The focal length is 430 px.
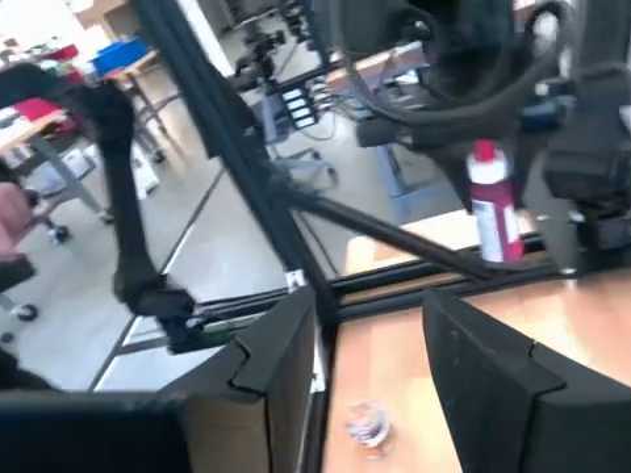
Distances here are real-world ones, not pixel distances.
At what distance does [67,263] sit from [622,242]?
4.005 m

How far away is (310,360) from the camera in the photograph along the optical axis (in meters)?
0.095

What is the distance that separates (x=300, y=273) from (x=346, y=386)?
15.0cm

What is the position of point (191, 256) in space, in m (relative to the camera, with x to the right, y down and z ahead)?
(-0.812, 0.133, 2.839)

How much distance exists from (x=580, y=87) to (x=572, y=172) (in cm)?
8.5

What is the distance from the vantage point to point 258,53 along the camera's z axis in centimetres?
172.8

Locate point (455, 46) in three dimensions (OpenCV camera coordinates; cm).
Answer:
(8.9, -12.1, 26.6)

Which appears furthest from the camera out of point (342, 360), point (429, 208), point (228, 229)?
point (228, 229)

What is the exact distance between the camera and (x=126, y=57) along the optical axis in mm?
4555

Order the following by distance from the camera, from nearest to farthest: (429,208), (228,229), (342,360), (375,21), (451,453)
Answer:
(375,21) → (451,453) → (342,360) → (429,208) → (228,229)

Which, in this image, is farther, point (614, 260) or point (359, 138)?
point (614, 260)

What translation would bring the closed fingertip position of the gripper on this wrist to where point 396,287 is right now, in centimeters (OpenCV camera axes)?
(10.1, 5.4, 49.8)

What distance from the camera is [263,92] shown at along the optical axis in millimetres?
1809

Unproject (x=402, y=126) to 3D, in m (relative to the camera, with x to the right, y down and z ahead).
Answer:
(0.062, -0.077, 0.298)

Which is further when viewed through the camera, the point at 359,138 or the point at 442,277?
the point at 442,277

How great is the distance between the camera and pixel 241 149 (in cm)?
46.3

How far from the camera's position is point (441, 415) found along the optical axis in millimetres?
439

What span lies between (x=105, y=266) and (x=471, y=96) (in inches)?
137.30

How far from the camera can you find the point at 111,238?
3.690m

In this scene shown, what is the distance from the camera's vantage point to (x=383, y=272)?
0.620 m

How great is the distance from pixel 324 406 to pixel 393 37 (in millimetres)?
416

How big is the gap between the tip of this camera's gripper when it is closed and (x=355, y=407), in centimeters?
34.9

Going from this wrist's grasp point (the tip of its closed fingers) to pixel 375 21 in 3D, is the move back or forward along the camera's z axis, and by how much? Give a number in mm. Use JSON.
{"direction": "forward", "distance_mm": 118}

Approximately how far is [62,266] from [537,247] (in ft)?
12.860

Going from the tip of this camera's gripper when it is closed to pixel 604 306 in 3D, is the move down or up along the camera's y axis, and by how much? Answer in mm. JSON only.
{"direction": "down", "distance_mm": 60}

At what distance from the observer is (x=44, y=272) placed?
3673mm

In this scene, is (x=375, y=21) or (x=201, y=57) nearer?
(x=375, y=21)
